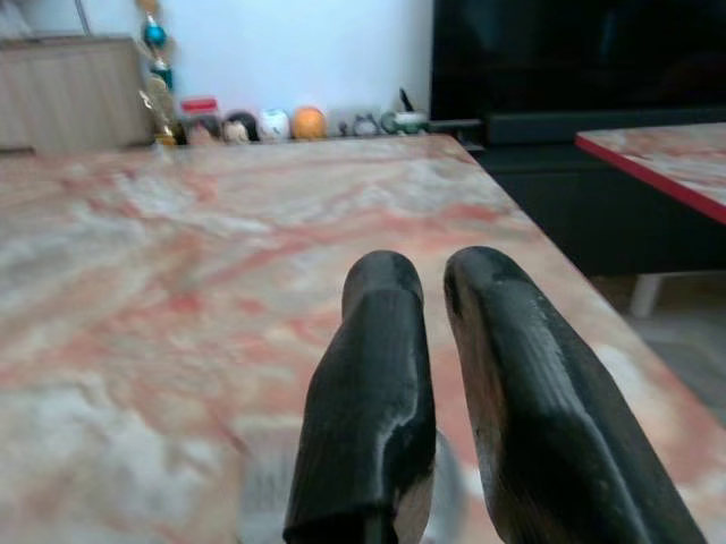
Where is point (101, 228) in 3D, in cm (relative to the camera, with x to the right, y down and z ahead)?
(-28.9, -4.6, 50.6)

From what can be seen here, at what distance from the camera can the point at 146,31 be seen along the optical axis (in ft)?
4.324

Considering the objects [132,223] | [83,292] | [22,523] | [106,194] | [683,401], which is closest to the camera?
[22,523]

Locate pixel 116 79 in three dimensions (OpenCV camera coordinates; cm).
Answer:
(-65.6, -50.5, 121.4)

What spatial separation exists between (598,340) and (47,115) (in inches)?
42.40

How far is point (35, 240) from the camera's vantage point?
0.486 m

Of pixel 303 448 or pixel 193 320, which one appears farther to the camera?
pixel 193 320

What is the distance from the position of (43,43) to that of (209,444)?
3.475ft

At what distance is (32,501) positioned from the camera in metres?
0.214

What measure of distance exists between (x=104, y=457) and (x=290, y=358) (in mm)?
113

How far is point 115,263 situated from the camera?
42.9 cm

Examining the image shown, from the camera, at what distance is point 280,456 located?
8.98 inches

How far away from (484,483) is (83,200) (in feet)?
2.155

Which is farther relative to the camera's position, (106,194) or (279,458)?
(106,194)

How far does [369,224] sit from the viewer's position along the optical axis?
0.482 metres

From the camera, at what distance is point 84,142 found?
1052 mm

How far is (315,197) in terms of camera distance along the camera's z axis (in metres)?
0.563

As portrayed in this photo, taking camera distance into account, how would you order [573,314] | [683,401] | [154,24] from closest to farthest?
[683,401] < [573,314] < [154,24]

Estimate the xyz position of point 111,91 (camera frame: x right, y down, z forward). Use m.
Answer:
(-0.654, -0.465, 1.189)

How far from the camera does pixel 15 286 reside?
1.313ft

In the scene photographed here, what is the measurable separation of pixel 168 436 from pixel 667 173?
62.6 centimetres

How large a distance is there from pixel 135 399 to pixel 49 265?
24.2 cm

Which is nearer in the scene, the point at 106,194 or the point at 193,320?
the point at 193,320
